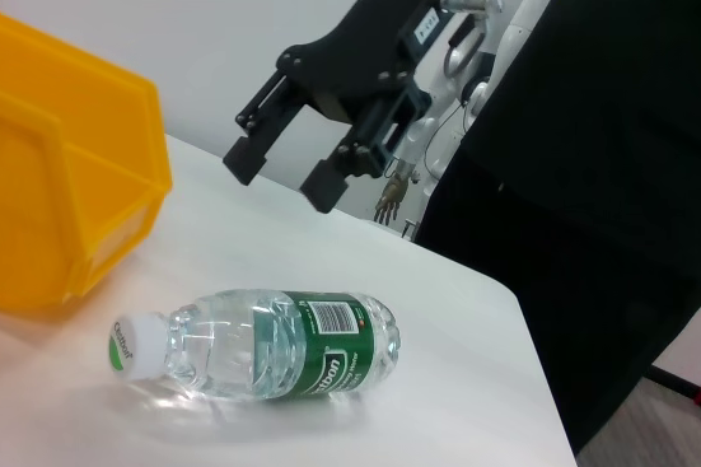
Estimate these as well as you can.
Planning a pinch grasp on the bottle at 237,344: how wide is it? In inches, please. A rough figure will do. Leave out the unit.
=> 2
